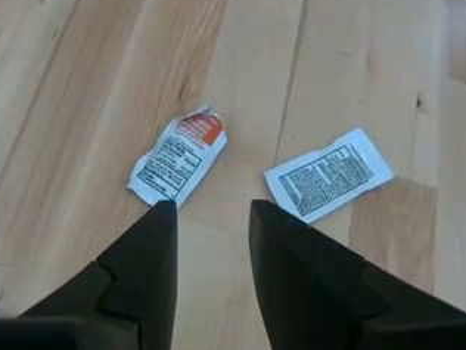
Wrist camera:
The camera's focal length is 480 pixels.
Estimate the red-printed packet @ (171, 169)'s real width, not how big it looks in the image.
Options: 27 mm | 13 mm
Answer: 27 mm
